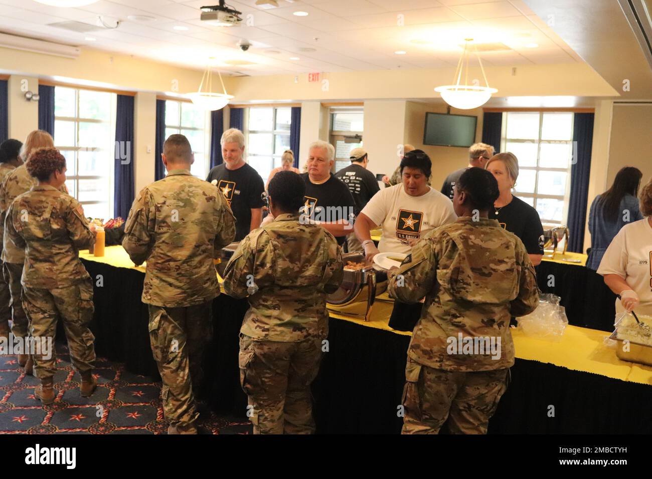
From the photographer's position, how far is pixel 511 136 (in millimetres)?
8930

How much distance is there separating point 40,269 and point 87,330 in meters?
0.48

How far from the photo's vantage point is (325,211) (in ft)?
11.7

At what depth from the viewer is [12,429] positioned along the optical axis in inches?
116

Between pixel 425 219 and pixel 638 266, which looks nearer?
pixel 638 266

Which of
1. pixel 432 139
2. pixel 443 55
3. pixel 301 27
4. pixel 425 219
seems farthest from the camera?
pixel 432 139

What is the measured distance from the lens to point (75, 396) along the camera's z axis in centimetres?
342

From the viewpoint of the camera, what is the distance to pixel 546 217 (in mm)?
8688

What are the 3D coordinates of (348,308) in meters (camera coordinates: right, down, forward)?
(0.11, 0.34, 2.71)

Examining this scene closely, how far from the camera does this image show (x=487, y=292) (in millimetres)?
1893

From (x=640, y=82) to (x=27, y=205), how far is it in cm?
574

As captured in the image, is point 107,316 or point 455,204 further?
point 107,316

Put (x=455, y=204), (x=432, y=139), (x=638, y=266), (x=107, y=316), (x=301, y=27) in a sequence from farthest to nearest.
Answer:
(x=432, y=139) > (x=301, y=27) > (x=107, y=316) > (x=638, y=266) > (x=455, y=204)

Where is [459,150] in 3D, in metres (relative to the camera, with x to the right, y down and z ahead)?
(2.11, -1.41, 8.84)

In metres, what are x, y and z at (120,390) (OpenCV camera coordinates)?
(-1.30, 0.95, 3.52)

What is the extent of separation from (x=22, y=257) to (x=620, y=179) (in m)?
4.37

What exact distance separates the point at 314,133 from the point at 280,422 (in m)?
7.63

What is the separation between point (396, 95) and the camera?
27.0ft

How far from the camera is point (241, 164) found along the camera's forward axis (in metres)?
3.91

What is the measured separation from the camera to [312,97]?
9148 millimetres

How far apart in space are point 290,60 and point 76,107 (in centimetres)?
357

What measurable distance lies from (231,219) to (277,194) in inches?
29.9

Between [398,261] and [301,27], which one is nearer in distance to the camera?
[398,261]
